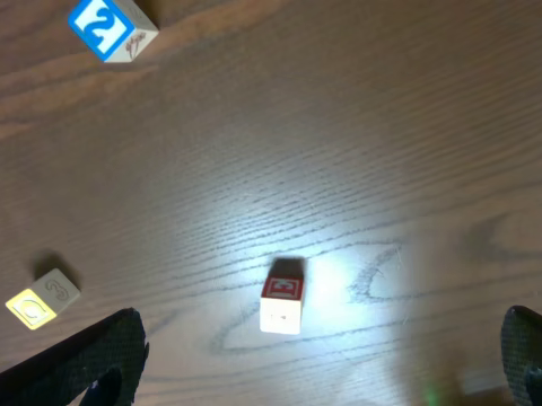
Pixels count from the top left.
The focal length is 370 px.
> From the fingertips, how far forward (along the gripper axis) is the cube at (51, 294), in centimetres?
15.6
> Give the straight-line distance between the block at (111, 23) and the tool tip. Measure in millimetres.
208
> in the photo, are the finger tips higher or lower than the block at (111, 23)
lower
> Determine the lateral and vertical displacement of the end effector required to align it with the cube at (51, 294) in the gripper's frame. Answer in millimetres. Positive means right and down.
(-211, 115)
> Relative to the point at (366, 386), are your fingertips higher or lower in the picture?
higher
